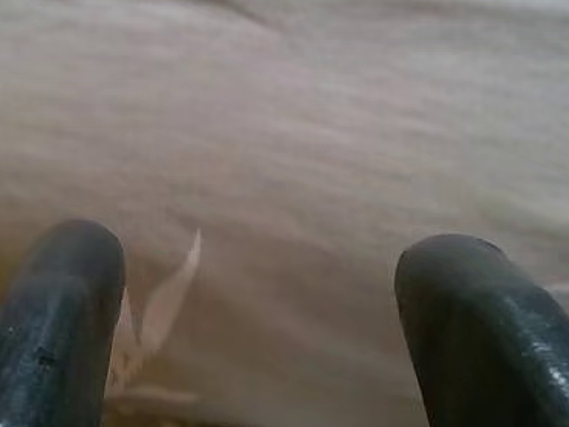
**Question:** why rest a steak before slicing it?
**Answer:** Resting helps the meat hold on to its juices when you cut it.

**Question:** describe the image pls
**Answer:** A blurry close-up of a wrinkled beige-grey fabric-like surface with a pale leaf-like shape at lower left and two dark rounded gripper fingers in front.

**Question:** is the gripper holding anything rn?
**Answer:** Nothing between the fingers.

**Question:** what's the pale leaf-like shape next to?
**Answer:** It's next to the left gripper finger.

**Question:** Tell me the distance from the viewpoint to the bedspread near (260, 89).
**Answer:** 20.4 cm.

